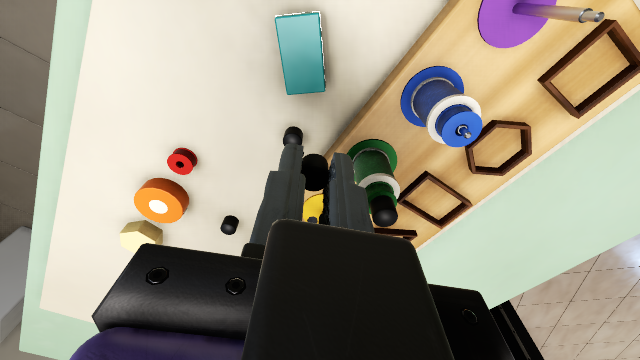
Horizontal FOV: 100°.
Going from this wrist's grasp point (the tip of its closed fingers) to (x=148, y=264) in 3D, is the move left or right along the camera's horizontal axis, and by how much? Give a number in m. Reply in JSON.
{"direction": "left", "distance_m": 0.037}

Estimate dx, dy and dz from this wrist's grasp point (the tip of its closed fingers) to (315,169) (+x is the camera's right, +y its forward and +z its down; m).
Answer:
(0.001, -0.013, 0.001)

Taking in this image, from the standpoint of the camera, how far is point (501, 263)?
14.45 inches

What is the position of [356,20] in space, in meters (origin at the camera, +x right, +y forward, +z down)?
(0.026, 0.195, -0.114)

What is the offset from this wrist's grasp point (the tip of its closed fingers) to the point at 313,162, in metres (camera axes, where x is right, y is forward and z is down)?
(0.000, -0.010, -0.003)

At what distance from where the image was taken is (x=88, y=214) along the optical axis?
30.7cm

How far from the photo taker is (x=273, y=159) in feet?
0.861

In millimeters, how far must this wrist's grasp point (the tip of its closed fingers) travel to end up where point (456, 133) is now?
89

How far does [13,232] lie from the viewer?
1414 millimetres

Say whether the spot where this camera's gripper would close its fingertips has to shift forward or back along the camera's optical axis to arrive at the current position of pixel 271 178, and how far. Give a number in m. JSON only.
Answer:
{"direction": "back", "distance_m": 0.040}

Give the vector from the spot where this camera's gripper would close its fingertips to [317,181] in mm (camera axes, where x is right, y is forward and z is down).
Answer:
(2, -11, 7)

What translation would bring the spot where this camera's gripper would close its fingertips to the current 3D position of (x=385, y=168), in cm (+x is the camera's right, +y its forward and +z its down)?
(5.3, 4.8, -0.2)

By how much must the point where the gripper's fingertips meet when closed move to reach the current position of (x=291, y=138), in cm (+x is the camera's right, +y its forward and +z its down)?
(-2.1, 7.3, -2.9)

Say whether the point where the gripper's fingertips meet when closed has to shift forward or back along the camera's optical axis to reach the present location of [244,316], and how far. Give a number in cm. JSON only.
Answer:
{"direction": "back", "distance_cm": 9.8}

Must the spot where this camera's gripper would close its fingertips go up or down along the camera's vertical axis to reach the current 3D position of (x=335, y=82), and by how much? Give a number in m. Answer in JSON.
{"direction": "up", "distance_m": 0.072}

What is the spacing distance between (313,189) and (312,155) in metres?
0.020

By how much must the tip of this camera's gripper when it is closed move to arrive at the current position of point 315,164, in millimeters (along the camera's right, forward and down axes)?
(1, -11, -2)

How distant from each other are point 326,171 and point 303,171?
0.013 metres

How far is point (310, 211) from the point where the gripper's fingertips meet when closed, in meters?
0.119
